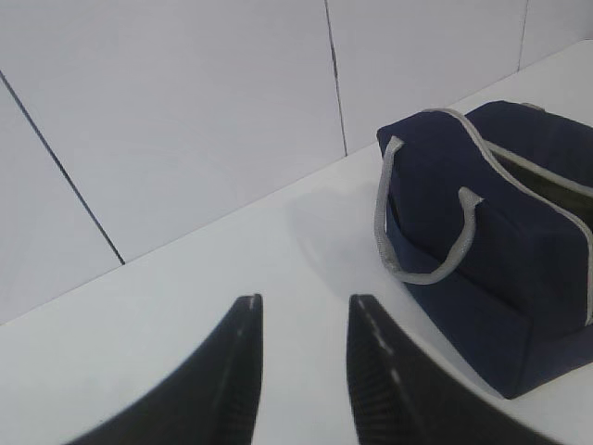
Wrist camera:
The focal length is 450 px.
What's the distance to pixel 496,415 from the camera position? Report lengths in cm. Depth: 6.8 cm.
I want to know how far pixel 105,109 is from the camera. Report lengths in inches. That's 21.9 in.
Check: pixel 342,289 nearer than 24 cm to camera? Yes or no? no
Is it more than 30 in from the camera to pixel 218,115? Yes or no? no
